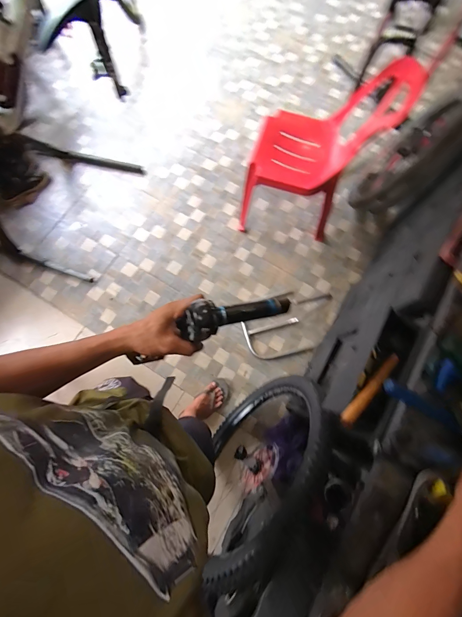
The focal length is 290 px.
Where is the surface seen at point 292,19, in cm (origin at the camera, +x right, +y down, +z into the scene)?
(44.5, -208.2, 209.4)

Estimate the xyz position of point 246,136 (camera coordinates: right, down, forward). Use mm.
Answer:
(92, -1050, 1773)

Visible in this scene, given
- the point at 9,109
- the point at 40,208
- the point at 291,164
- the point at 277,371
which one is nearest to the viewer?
the point at 9,109

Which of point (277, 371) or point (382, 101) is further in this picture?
point (277, 371)

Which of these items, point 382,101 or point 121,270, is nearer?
point 382,101

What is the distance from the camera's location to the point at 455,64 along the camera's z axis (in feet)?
6.480

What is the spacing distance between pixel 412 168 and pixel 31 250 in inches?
75.27

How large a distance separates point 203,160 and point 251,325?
1.095 meters

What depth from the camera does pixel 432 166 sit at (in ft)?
4.082

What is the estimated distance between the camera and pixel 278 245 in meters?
1.597

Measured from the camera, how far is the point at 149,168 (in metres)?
1.727

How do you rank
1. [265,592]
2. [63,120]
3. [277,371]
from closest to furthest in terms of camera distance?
[265,592] < [277,371] < [63,120]

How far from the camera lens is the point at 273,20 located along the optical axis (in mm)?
2094

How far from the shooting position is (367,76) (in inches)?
43.52

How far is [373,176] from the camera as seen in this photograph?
5.576ft

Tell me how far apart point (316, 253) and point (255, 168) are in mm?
592

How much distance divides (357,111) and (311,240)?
2.823ft

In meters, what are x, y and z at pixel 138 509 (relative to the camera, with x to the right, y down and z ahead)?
(-0.081, 0.177, 0.256)

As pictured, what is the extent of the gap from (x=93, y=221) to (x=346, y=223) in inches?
55.55

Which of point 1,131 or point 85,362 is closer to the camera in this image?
point 85,362

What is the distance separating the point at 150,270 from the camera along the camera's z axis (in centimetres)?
154.4

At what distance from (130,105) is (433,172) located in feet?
5.717

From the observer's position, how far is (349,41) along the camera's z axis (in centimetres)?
205.3
